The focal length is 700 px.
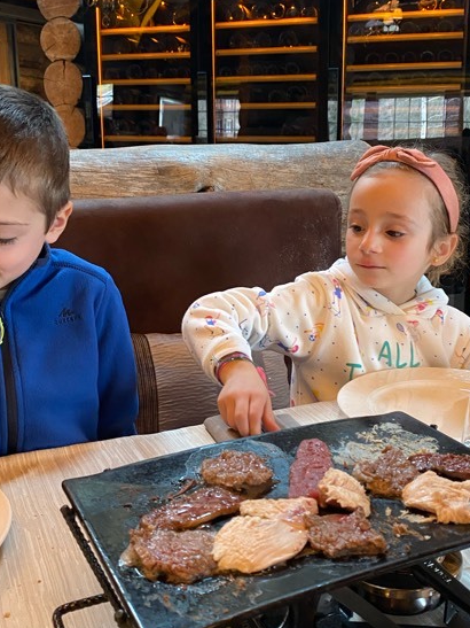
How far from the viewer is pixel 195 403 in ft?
6.48

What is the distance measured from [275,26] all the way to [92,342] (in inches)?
156

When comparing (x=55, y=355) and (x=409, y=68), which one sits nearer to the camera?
(x=55, y=355)

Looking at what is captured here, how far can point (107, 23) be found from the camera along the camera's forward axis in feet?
16.7

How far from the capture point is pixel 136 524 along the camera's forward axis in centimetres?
73

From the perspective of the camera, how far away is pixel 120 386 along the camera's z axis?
1690 millimetres

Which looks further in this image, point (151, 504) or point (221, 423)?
point (221, 423)

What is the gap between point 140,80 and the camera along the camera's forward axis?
5.28 meters

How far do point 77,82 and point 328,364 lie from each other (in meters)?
4.13

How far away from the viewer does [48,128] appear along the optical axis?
1.42 meters

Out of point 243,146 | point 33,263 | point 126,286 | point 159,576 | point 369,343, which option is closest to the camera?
point 159,576

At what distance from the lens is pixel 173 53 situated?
204 inches

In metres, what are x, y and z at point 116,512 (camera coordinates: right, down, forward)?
(-0.13, 0.21, 0.75)

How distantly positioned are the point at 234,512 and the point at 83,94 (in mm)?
5009

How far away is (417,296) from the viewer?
1.82 meters

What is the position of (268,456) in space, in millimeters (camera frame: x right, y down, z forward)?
(44, 183, 902)

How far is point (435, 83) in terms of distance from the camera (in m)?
4.48

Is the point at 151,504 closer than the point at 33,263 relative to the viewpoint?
Yes

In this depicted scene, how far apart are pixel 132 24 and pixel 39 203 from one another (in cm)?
424

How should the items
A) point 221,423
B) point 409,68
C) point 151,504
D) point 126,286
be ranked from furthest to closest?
1. point 409,68
2. point 126,286
3. point 221,423
4. point 151,504

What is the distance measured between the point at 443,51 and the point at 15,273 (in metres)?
3.93

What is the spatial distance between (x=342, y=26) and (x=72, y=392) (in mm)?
3868

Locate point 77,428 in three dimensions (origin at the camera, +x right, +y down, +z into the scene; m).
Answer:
(-0.35, 0.25, 1.57)
